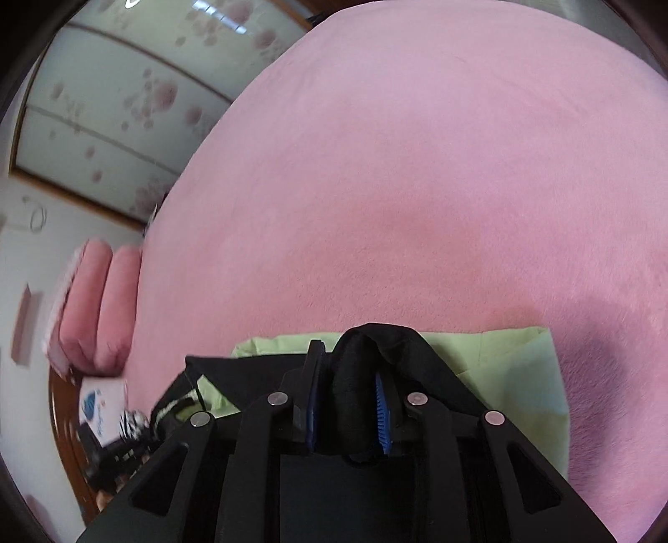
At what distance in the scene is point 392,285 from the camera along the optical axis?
0.611ft

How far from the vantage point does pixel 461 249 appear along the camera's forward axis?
160 mm

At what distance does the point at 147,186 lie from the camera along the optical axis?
1625mm

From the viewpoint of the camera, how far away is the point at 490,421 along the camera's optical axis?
0.204 ft

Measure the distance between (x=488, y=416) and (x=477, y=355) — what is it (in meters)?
0.060

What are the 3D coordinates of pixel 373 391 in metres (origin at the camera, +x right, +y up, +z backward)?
(0.013, -0.042, -0.094)

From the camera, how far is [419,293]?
6.72 inches

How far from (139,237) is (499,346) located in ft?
9.023

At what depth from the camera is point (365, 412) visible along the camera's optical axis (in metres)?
0.088

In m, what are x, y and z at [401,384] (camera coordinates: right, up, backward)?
(0.023, -0.038, -0.090)

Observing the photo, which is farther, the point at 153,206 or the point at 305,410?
the point at 153,206

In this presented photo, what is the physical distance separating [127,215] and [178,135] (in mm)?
986

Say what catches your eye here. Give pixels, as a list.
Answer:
- bed [418, 167]
- frosted floral sliding door [117, 96]

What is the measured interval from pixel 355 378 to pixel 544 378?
0.095m

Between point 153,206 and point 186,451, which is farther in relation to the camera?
point 153,206

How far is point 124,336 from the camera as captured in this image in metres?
0.822

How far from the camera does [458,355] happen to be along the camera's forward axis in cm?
12.6

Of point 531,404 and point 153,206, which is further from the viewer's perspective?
point 153,206
